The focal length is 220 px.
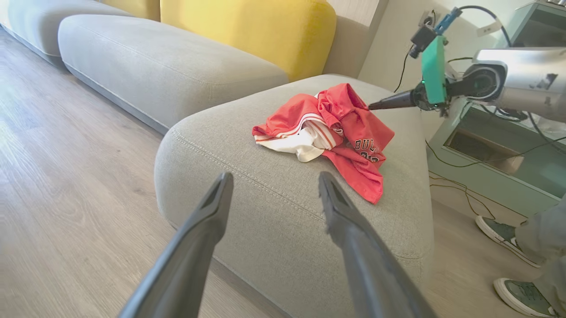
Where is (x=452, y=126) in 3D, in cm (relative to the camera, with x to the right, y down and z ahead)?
(93.6, -14.2, 116.4)

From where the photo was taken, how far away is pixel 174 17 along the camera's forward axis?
1.342 metres

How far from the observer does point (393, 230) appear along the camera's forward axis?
309mm

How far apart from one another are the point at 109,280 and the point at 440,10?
5.703 feet

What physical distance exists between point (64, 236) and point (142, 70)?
0.572 metres

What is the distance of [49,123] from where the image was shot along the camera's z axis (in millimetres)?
840

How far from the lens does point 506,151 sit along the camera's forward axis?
108.8 cm

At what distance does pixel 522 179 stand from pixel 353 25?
1.221 metres

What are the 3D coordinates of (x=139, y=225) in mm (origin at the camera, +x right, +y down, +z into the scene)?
(-385, 199, 580)

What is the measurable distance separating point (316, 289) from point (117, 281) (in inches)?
17.47

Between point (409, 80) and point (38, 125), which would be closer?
point (38, 125)

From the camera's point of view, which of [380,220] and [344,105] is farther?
[344,105]

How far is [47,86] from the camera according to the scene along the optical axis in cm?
106.5

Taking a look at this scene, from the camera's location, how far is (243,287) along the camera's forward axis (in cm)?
51.3

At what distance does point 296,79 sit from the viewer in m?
1.105

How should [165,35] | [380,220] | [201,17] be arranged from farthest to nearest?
[201,17], [165,35], [380,220]

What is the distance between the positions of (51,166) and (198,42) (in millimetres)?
729

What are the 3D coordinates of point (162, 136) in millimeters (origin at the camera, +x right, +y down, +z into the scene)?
(-520, -72, 940)

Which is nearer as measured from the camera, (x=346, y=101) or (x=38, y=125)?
(x=346, y=101)

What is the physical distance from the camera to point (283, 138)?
38.7 cm

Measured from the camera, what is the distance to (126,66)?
0.810 m

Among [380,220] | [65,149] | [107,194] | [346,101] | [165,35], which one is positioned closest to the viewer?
[380,220]

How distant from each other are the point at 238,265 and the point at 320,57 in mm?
1067
